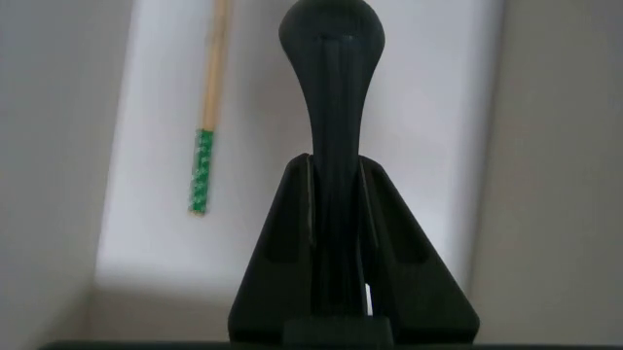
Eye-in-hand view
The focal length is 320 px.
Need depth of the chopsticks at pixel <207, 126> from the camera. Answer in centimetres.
28.3 cm

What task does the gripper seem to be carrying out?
Moving a utensil-like item at a container

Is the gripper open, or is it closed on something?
The gripper appears to be closed around a dark object with a rounded end.

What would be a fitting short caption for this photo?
Gripper above a pale container with a thin stick

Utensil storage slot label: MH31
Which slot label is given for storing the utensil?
MH31

